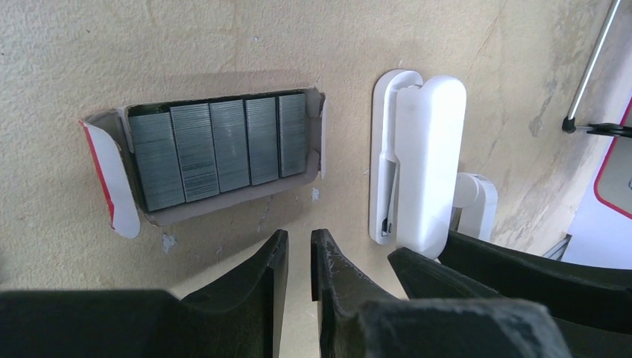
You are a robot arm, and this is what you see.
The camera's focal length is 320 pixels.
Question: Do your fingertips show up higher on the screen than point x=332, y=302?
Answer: yes

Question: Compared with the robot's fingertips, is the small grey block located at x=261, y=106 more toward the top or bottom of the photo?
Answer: top

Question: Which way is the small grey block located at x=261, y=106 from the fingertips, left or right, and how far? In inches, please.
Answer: 0.6 to the left

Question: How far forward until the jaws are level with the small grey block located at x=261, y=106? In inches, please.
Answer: 0.8

